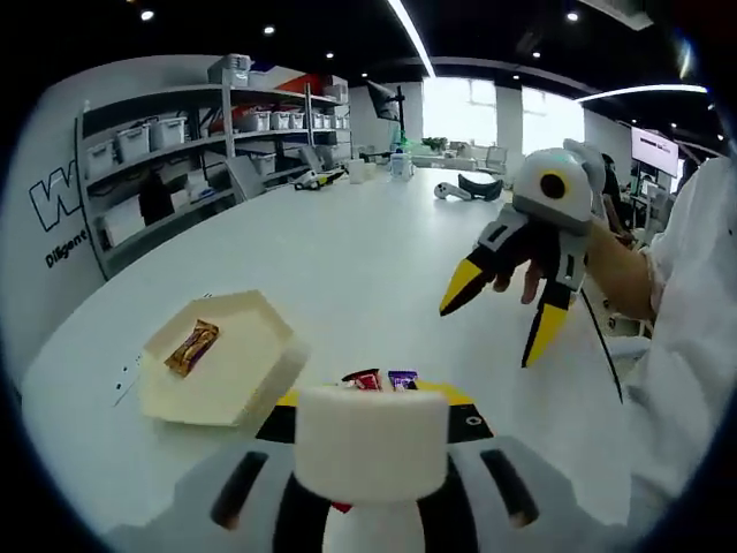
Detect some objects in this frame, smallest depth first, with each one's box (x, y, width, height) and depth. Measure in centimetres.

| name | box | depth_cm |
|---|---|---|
| brown candy bar | [165, 319, 54, 58] | 20.1 |
| purple wrapped candy | [388, 371, 30, 20] | 20.4 |
| beige hexagonal tray | [139, 290, 168, 143] | 23.1 |
| white cup | [348, 159, 18, 25] | 106.7 |
| white storage bin | [238, 112, 33, 20] | 203.0 |
| white storage bin | [271, 112, 19, 18] | 227.6 |
| white storage bin | [251, 153, 25, 23] | 243.9 |
| white storage bin | [289, 112, 15, 17] | 257.5 |
| white storage bin | [324, 84, 25, 20] | 342.7 |
| office chair | [478, 146, 30, 29] | 377.8 |

